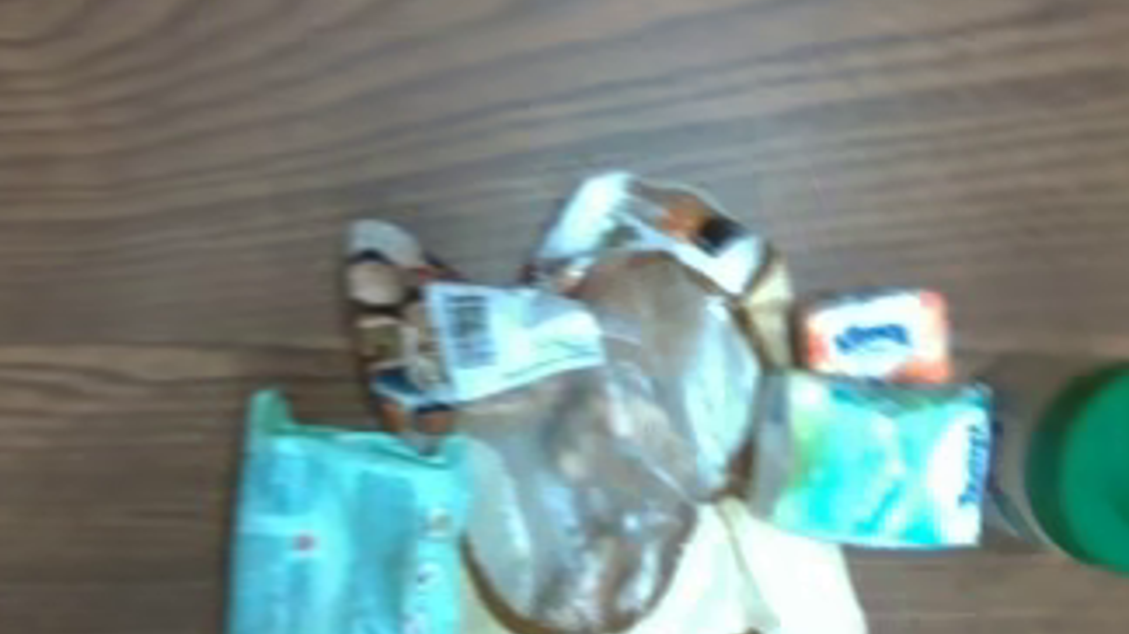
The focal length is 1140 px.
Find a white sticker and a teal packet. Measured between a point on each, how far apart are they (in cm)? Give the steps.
White sticker: at (520, 336), depth ~ 35.1 cm
Teal packet: at (350, 503), depth ~ 35.8 cm
Difference in the image plane ~ 7.6 cm
Depth difference = 35.8 - 35.1 = 0.7 cm
Distance = sqrt(difference in the image plane**2 + depth difference**2) = sqrt(7.6**2 + 0.7**2) = 7.6 cm
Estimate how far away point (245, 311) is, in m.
0.378
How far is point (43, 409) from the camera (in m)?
0.371
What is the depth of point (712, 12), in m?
0.393
